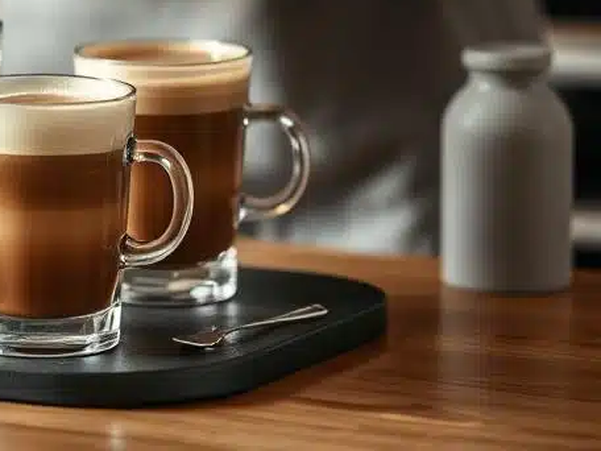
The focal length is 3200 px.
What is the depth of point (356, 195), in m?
1.73
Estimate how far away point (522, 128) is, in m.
1.46
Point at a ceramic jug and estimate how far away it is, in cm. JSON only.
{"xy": [506, 176], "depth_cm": 146.5}
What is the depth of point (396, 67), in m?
1.75
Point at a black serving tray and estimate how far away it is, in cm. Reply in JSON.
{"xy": [59, 383], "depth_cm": 127.6}
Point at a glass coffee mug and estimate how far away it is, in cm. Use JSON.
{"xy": [52, 210], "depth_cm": 129.0}
